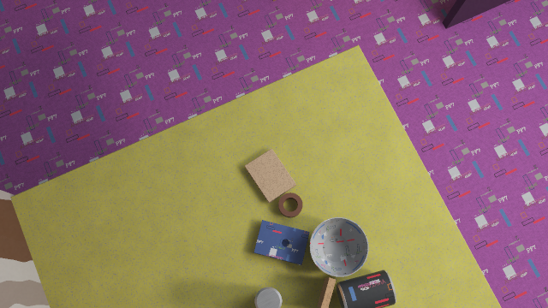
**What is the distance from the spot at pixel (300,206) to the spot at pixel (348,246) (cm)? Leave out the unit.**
13.8

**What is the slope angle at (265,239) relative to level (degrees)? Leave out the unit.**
0

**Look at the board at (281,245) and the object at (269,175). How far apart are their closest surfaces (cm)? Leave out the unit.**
4.2

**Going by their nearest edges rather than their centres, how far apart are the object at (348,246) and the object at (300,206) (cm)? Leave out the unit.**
5.9

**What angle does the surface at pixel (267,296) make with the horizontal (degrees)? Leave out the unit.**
0

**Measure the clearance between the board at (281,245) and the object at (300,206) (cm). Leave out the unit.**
2.1

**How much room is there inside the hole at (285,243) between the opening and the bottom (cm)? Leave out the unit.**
1.0

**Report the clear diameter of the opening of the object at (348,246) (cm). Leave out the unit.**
12.1

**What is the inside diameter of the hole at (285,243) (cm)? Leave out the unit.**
1.7

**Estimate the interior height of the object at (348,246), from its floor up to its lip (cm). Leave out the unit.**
5.5

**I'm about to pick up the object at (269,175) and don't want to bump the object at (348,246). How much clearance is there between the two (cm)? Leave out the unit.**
11.1

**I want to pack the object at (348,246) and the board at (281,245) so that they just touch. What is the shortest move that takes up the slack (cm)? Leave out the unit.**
1.9

